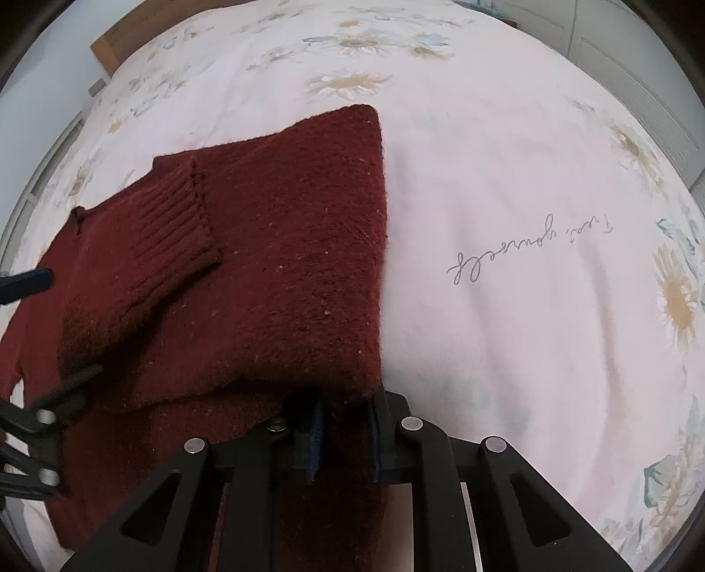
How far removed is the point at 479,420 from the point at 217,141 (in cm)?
28.7

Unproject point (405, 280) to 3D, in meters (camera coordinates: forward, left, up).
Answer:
(0.129, -0.028, 0.009)

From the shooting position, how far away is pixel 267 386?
4.12 inches

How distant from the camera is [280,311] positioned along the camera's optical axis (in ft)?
0.32

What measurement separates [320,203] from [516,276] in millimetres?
102

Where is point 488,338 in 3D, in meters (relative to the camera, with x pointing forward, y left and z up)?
(0.113, -0.065, -0.018)

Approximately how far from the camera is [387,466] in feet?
0.21

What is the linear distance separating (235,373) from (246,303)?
0.095ft

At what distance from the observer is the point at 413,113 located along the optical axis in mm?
168

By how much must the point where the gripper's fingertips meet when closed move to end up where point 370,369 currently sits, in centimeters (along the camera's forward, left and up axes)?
(-3.8, -0.7, 1.2)

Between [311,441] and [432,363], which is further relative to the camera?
[432,363]

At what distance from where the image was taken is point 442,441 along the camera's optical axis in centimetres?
6.6

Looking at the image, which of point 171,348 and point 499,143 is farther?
point 499,143

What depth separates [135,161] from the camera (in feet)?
0.76

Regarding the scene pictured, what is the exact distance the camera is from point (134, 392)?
10.8 cm

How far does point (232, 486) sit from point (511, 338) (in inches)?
4.89

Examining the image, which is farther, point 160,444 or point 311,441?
point 160,444

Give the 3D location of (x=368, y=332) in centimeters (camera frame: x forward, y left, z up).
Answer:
(9.5, -0.7, -1.2)

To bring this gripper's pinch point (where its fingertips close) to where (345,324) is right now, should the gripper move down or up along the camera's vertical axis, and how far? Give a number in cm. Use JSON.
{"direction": "up", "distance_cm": 2.8}

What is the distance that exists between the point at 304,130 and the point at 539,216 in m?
0.15

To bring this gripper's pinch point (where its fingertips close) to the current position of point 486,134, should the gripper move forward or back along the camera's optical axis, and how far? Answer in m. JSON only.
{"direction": "forward", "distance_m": 0.022}

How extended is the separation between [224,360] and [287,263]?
1.84 inches

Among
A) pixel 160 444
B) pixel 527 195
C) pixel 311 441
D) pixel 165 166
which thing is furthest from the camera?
pixel 165 166

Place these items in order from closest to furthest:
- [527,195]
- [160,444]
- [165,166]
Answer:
[160,444], [527,195], [165,166]

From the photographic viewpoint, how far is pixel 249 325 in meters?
0.10

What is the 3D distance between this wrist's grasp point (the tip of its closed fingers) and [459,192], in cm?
11.8

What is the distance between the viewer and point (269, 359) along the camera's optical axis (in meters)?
0.09
